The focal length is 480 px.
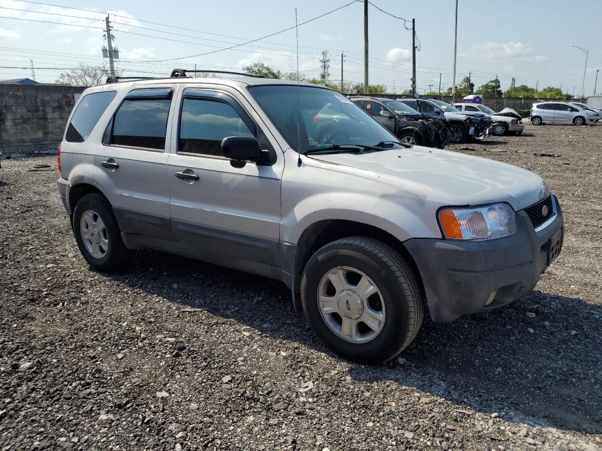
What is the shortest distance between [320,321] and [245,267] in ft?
2.72

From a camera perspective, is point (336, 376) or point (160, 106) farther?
point (160, 106)

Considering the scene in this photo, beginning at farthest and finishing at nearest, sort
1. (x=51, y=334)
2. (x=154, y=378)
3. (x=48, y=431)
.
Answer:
(x=51, y=334) → (x=154, y=378) → (x=48, y=431)

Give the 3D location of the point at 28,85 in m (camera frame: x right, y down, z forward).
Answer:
(-10.16, -5.24, 17.97)

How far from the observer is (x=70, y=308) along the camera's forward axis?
4184 millimetres

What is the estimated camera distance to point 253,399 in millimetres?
2875

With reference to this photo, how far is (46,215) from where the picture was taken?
25.5ft

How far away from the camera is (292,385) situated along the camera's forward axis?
3008mm

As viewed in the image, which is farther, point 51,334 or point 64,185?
point 64,185

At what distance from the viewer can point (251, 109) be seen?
3658mm

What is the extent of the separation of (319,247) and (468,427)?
4.95 ft

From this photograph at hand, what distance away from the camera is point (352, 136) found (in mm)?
3969

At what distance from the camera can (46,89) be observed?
60.2 ft

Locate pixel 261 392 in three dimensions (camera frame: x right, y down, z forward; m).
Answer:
(-0.24, 1.02, 2.93)

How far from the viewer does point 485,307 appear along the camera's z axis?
9.52 ft

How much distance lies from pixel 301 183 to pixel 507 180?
1.42m

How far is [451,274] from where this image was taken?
279cm

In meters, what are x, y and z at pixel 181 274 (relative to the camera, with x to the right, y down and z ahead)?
(-1.24, 0.50, 4.98)

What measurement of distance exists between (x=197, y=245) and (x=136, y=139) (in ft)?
4.02

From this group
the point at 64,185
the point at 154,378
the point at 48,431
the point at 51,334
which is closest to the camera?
the point at 48,431

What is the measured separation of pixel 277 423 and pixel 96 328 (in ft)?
6.21

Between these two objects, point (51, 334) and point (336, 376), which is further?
point (51, 334)

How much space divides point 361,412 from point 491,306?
102 centimetres
